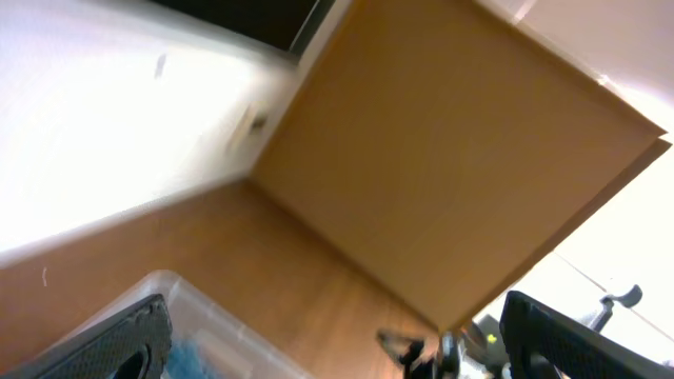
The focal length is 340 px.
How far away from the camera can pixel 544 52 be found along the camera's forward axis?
821 mm

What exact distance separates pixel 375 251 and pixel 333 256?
5.60 inches

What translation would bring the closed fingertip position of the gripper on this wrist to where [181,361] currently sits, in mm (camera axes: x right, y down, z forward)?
(-171, 156, 279)

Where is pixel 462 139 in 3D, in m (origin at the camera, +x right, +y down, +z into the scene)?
(0.338, -0.137, 0.923)

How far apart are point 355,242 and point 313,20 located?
0.650 metres

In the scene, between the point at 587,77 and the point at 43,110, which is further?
the point at 587,77

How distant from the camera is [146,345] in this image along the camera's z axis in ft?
0.275

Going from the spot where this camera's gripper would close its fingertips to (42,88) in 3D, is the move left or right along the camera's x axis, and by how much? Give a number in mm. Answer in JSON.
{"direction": "left", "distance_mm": 332}

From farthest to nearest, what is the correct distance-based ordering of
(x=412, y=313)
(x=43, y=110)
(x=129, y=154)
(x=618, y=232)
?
1. (x=618, y=232)
2. (x=412, y=313)
3. (x=129, y=154)
4. (x=43, y=110)

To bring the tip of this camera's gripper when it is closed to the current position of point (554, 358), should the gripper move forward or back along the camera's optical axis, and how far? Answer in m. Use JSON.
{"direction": "back", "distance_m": 0.022}

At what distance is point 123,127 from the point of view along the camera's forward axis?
52.6cm

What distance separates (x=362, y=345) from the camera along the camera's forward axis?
0.788 m

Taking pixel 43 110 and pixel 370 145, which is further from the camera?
pixel 370 145

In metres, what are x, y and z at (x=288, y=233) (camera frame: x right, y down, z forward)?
(-0.141, 0.122, 0.976)

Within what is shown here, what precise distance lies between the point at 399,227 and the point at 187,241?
23.52 inches

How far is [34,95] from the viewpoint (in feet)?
1.240

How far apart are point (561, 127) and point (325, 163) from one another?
634 millimetres

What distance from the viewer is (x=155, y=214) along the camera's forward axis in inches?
28.35

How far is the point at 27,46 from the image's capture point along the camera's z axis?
0.341 meters

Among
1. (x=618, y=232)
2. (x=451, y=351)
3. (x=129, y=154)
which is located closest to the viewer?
(x=451, y=351)

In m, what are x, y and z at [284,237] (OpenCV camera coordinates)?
(-0.146, 0.131, 0.950)

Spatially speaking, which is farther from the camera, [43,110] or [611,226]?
[611,226]

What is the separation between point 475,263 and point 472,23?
657mm

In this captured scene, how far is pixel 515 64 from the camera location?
0.841 meters

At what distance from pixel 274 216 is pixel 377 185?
31.8 cm

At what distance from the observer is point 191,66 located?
1.849 ft

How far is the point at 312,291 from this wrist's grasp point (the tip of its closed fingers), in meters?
0.776
